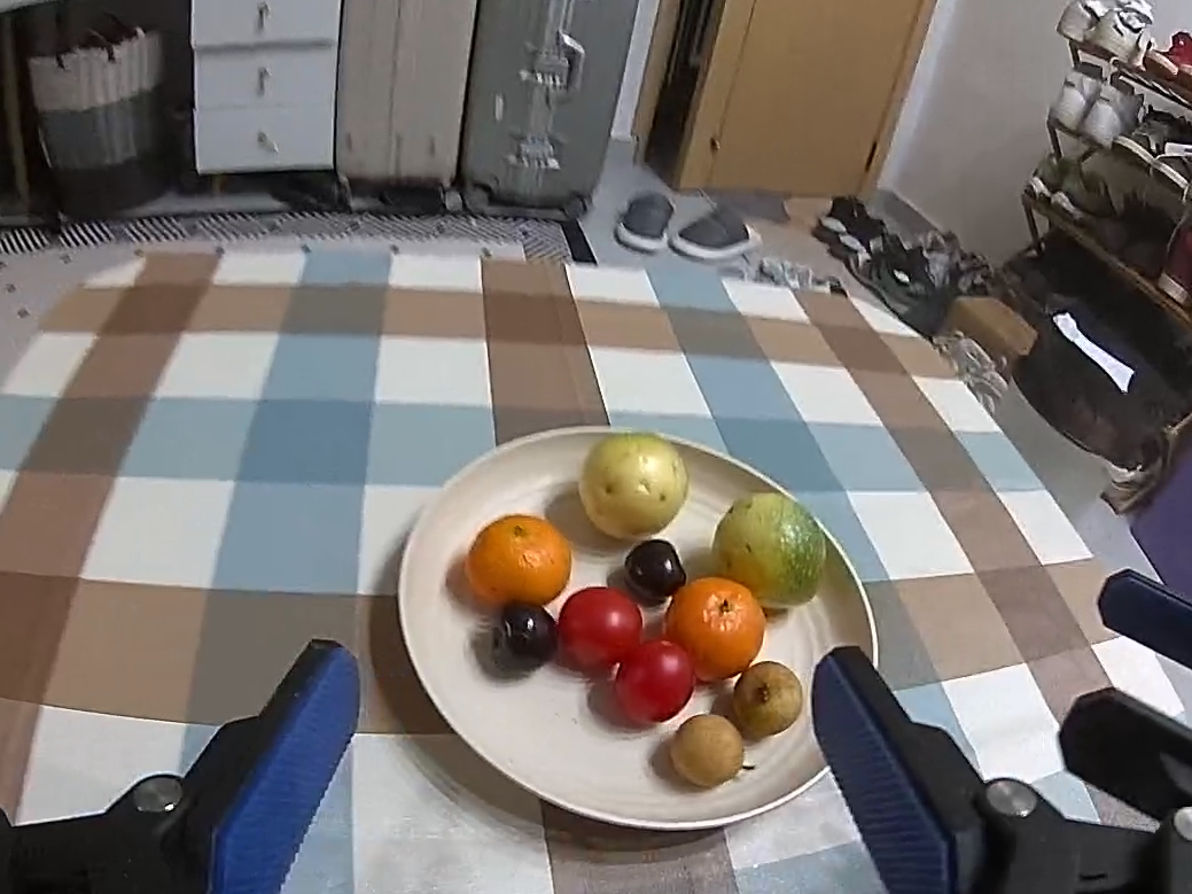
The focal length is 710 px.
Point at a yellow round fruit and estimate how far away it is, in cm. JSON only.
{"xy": [633, 484], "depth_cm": 29.7}
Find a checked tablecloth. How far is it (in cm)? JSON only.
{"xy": [238, 455], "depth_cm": 32.7}
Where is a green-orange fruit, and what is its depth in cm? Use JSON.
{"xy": [770, 547], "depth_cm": 28.4}
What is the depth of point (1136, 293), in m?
1.23
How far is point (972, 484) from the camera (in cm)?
42.6
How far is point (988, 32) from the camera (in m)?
1.74
